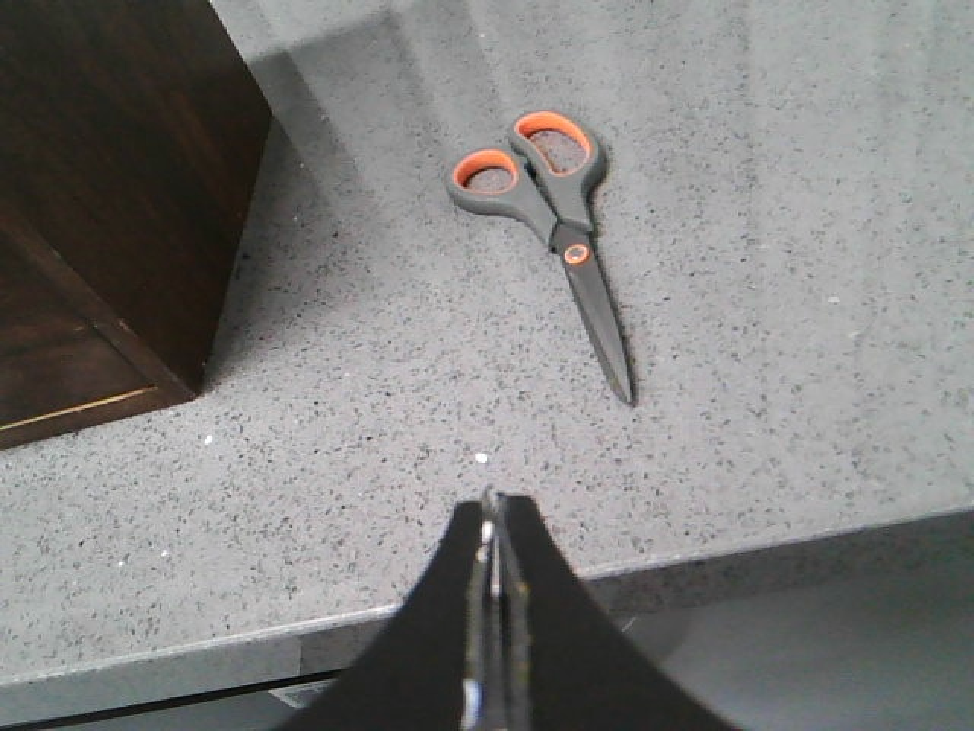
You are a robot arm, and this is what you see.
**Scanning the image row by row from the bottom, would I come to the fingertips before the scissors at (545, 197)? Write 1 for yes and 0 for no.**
1.

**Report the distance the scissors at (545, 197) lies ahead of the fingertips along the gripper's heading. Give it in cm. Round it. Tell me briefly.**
Approximately 27 centimeters.

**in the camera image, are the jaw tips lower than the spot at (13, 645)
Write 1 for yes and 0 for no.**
0.

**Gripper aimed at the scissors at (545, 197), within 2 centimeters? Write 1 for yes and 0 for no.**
0

